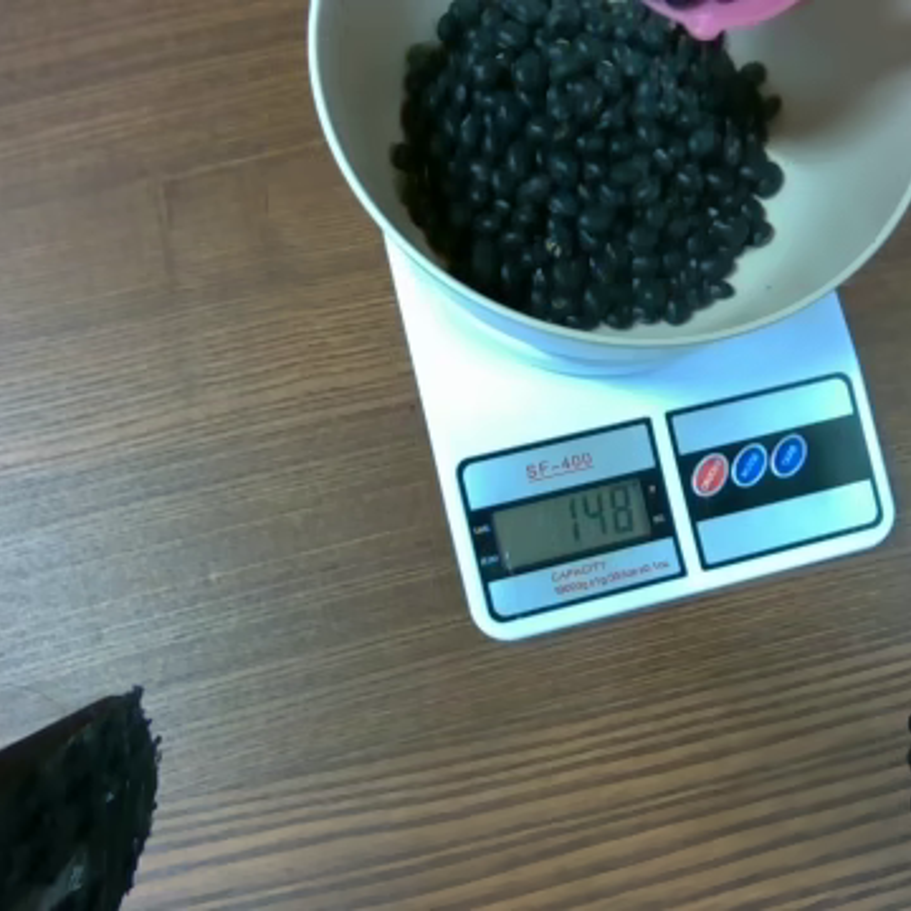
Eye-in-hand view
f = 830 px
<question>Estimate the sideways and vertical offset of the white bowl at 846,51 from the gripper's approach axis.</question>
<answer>3.5 inches right / 2.9 inches up</answer>
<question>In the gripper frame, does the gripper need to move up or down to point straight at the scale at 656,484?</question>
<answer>down</answer>
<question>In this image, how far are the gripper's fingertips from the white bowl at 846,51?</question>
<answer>9.5 inches</answer>
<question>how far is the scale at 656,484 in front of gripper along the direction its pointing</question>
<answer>7.0 inches</answer>
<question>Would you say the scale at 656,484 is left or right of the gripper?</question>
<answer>right</answer>
